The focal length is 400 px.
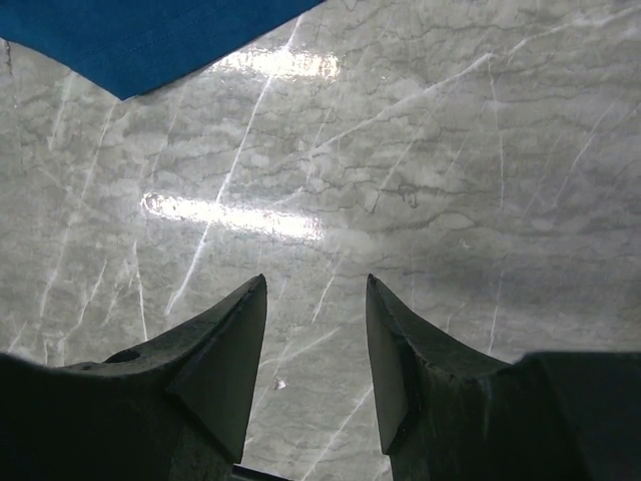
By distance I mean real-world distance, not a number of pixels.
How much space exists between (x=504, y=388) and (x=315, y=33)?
0.18m

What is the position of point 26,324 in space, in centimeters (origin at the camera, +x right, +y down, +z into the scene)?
(-21.0, 5.9, 27.0)

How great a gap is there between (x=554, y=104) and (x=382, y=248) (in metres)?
0.10

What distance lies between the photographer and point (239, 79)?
19.7cm

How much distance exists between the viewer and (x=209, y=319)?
10.2 cm

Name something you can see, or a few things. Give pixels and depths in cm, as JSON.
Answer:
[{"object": "table", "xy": [452, 200], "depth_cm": 19.1}]

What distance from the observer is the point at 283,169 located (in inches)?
8.03

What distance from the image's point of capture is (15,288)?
0.864ft

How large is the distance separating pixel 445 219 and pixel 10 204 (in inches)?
10.40

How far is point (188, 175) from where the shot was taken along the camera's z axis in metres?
0.22

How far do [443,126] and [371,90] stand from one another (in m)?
0.04

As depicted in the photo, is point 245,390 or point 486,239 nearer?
point 245,390

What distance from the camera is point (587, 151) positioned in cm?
17.4

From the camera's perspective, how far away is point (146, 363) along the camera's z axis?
71mm

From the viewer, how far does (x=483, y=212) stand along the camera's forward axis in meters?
0.19

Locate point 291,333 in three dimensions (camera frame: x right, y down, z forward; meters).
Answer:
(-0.021, 0.055, 0.228)

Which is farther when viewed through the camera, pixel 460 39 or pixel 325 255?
pixel 325 255

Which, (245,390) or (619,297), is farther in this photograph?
(619,297)
